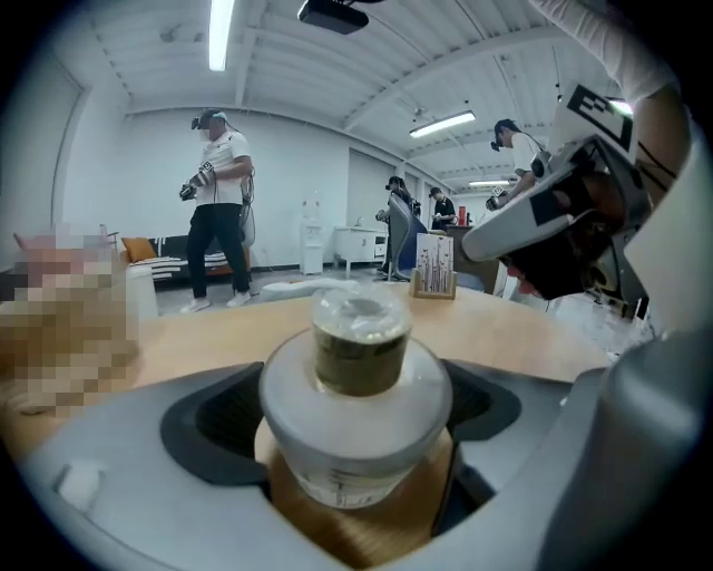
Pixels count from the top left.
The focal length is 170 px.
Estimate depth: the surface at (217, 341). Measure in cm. Maybe 17 centimetres.
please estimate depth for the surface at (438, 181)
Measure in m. 4.98 metres or so.
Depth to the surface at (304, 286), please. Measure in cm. 60 centimetres, roughly.
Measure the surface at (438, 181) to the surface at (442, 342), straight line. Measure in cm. Around 664 centimetres, point to point.
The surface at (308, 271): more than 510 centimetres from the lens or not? no
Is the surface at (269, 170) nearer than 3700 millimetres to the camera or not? yes
